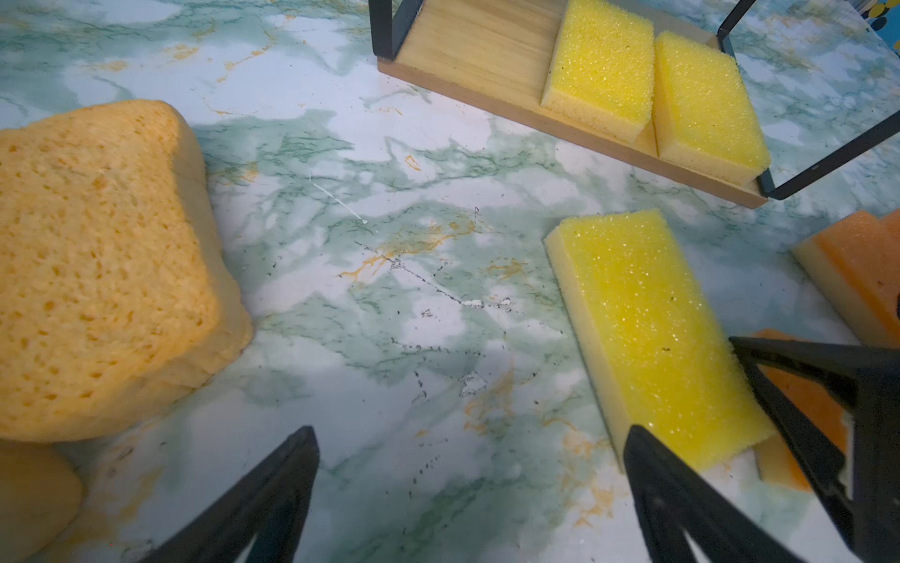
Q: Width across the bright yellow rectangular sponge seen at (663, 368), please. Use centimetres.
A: approximately 7.2 cm
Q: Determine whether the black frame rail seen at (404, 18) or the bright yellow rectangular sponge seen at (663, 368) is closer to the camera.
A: the bright yellow rectangular sponge
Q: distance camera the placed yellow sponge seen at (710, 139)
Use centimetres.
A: approximately 20.8 cm
